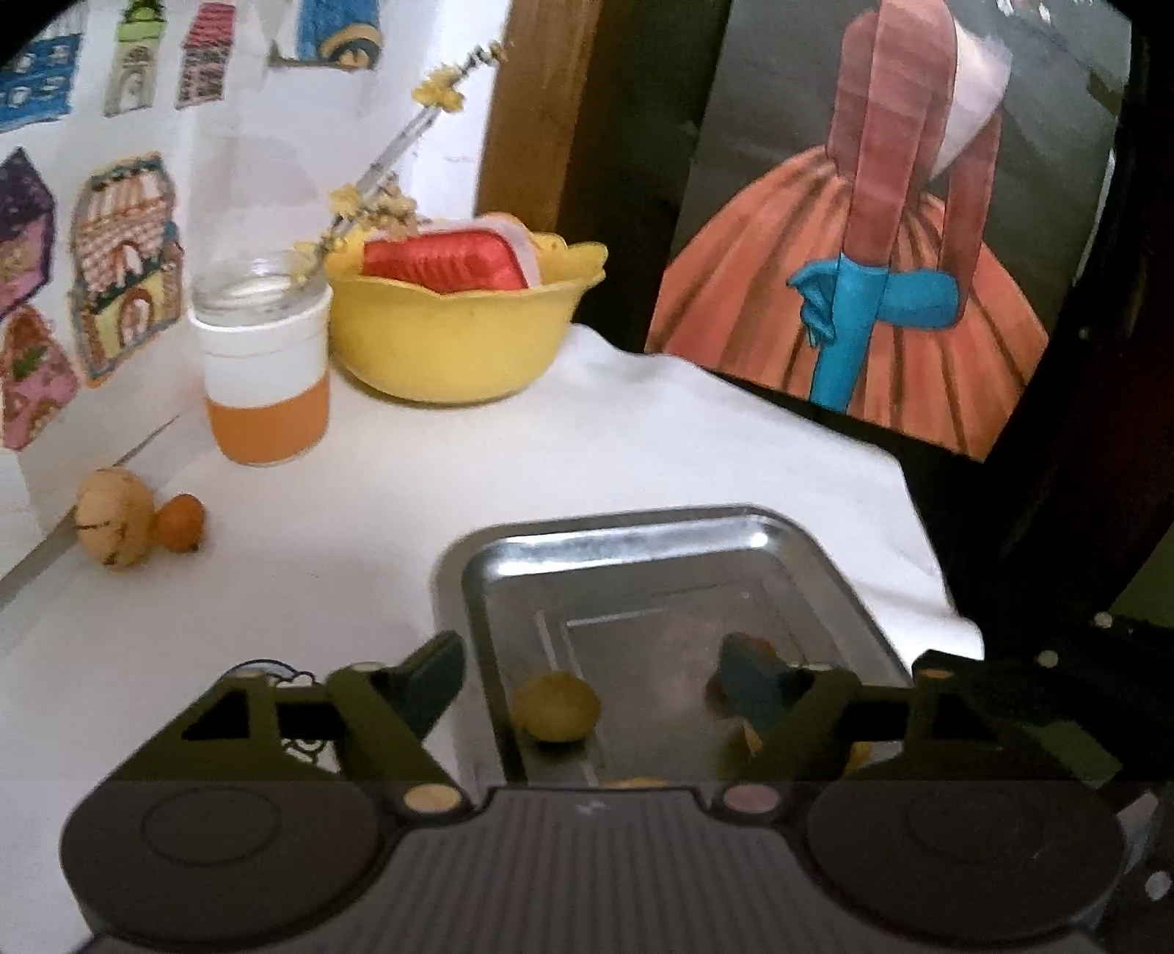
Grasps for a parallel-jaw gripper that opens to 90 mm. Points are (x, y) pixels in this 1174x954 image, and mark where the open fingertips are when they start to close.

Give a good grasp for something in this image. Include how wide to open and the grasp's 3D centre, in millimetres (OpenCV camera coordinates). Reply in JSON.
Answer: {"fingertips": [[489, 698], [621, 737]], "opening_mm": 53, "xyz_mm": [-14, 80, 198]}

